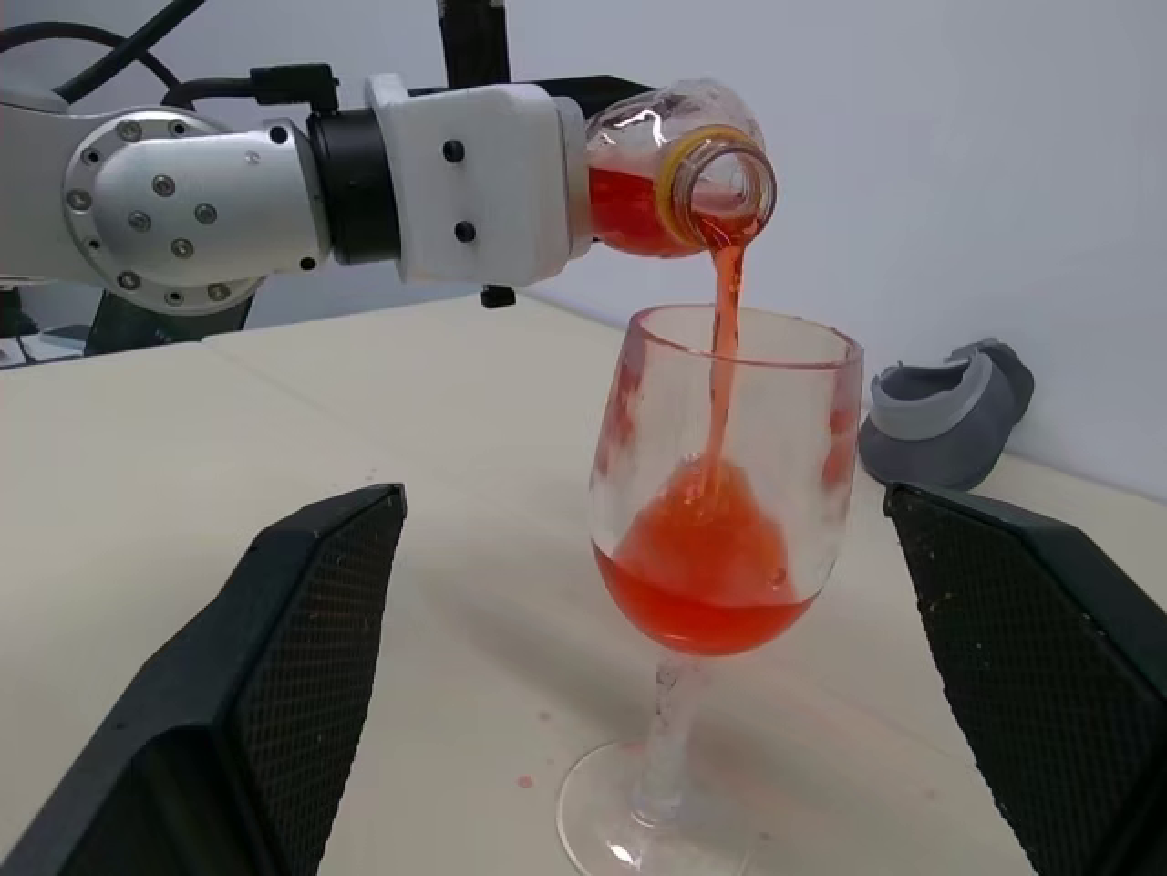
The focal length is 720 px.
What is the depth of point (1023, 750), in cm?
7.2
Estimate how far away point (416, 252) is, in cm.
19.2
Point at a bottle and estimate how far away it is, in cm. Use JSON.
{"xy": [682, 183], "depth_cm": 18.8}
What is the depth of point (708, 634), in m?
0.177
